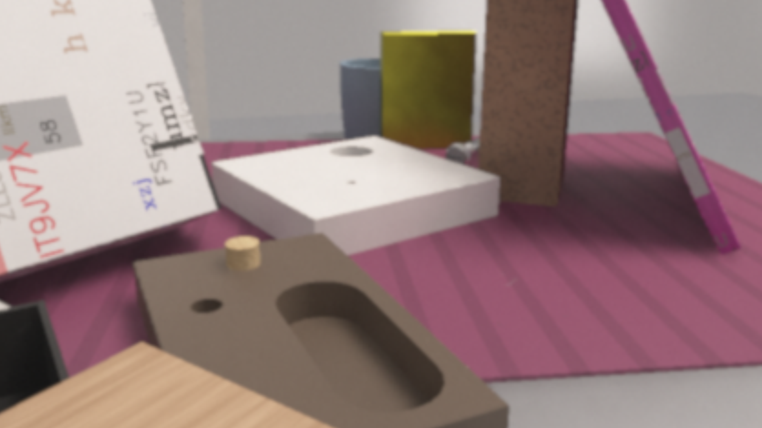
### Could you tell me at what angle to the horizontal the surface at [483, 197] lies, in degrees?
Around 90°.

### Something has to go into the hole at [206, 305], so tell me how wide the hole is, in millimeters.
Around 11 mm.

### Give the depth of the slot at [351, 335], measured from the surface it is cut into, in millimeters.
Around 15 mm.

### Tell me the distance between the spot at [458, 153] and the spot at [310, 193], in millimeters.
Around 148 mm.

